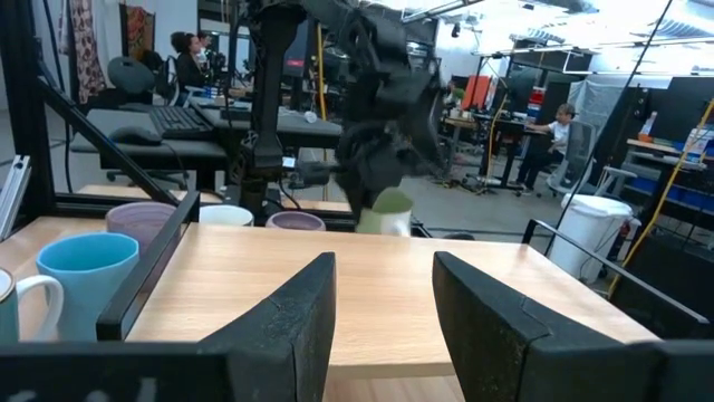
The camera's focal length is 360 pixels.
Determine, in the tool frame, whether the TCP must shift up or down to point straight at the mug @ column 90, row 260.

It's down.

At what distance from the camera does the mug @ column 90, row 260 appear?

About 401 mm.

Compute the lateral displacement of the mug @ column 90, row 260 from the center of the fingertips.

About 306 mm left, I think.

